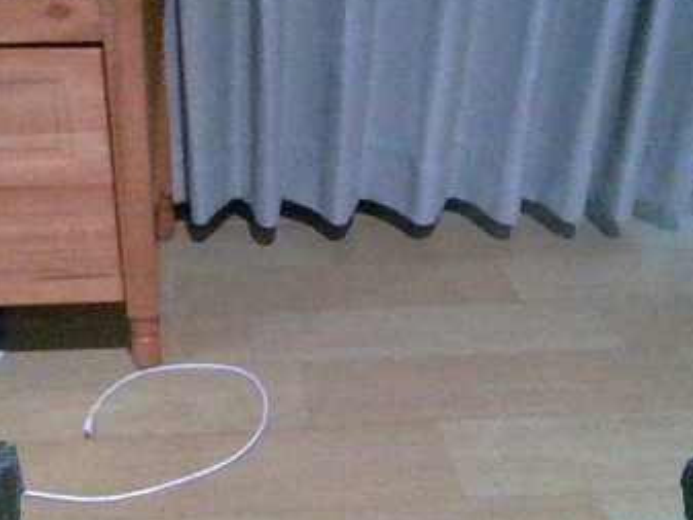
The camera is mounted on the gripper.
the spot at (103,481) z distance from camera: 0.846 m
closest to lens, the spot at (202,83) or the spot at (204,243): the spot at (202,83)
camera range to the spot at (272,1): 1.118 m
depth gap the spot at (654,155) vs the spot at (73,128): 0.471 m
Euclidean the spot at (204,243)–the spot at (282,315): 0.256 m
